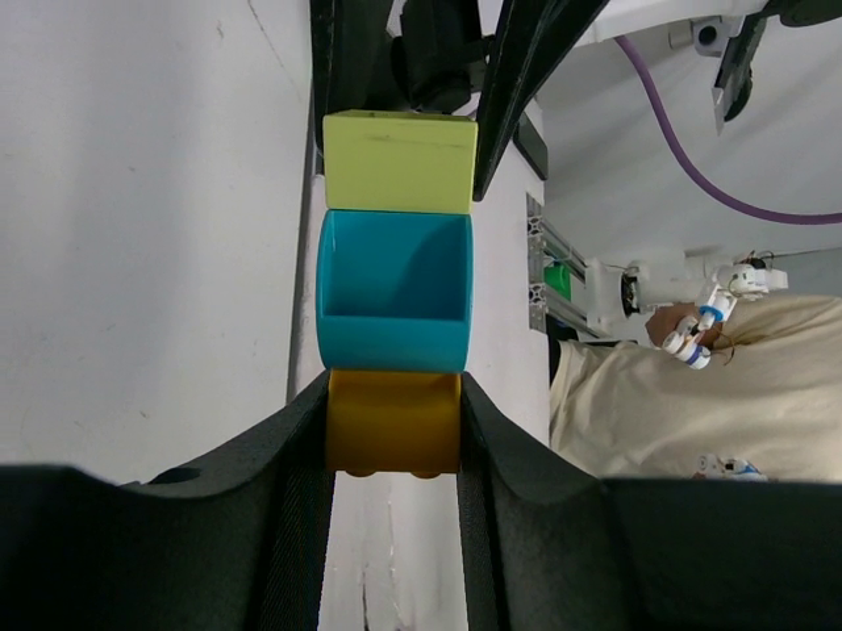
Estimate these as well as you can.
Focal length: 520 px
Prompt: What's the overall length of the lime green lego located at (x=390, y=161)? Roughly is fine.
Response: About 0.03 m, I think.

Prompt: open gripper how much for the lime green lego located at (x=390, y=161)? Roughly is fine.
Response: It measures about 0.02 m.

